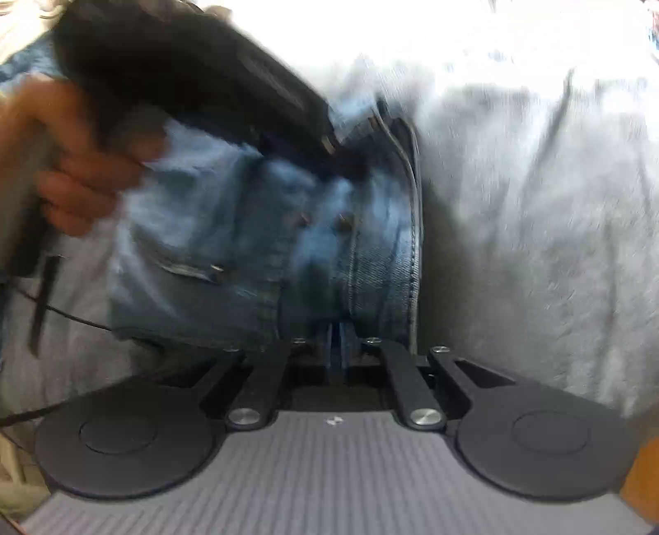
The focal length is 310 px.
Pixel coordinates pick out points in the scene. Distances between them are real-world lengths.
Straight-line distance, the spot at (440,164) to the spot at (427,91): 7.4 centimeters.
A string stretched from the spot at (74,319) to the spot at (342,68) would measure 39.9 centimeters.
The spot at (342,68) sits 25.6 centimeters from the camera.
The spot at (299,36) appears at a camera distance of 31.1 centimeters.
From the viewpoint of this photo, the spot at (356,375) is 9.2 centimeters away.
